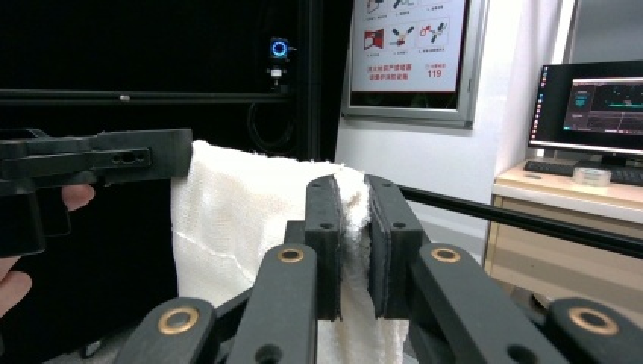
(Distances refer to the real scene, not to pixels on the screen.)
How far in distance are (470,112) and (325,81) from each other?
0.60 metres

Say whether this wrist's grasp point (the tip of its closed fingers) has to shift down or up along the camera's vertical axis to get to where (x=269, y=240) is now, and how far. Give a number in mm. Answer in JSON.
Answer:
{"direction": "down", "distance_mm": 19}

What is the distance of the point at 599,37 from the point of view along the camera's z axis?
143.3cm

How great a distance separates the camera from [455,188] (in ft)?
4.34

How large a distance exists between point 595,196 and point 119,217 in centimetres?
166.3

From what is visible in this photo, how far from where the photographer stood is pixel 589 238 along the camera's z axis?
805mm

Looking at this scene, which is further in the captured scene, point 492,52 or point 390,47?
point 390,47

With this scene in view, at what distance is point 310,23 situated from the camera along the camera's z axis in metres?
1.31

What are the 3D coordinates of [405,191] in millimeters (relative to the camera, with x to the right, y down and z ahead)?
(295, 35, 1149)

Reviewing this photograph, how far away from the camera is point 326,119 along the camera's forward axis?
1477 mm

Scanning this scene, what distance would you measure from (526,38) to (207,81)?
1190 mm

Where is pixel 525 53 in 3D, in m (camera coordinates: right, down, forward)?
(0.758, -0.474, 1.211)

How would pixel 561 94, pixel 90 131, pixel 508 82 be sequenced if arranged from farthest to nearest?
pixel 561 94 > pixel 508 82 > pixel 90 131

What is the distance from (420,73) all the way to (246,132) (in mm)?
769

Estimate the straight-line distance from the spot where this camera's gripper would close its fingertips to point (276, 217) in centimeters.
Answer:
4.2

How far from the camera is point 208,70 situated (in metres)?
1.23

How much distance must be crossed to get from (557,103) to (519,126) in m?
0.22

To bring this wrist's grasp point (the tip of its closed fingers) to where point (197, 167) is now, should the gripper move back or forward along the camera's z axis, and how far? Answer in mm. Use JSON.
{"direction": "forward", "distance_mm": 54}

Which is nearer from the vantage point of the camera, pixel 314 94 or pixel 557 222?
pixel 557 222

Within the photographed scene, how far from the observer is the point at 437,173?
1.36 meters

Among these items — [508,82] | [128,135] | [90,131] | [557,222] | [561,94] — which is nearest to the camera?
[128,135]

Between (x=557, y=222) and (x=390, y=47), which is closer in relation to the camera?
(x=557, y=222)

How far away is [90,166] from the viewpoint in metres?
0.14

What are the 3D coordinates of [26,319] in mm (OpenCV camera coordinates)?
(-1017, 475, 1134)

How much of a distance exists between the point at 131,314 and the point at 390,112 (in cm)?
140.4

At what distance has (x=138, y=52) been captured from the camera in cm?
105.6

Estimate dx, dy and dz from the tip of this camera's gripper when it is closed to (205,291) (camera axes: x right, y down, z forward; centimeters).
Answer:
(-7.1, 5.3, 6.5)
